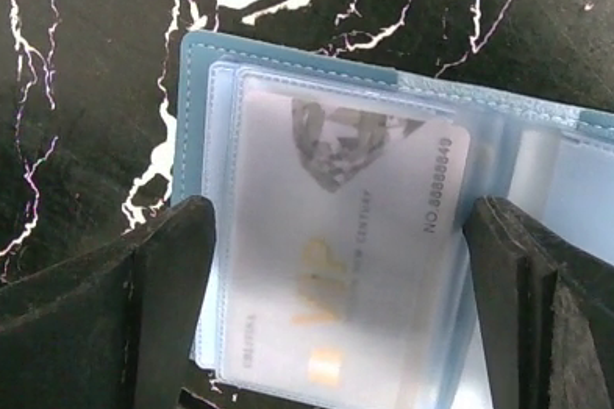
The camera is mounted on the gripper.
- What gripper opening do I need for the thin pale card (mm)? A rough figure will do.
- About 60 millimeters
